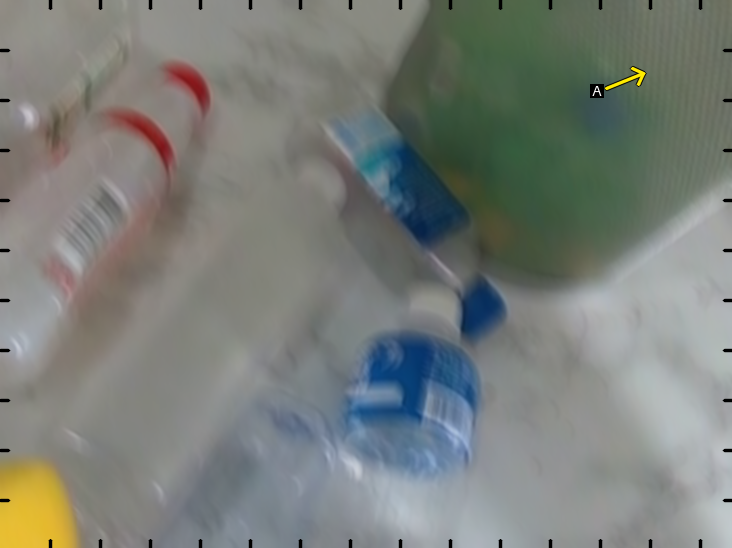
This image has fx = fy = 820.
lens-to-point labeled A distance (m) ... 0.374
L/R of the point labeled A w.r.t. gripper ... right
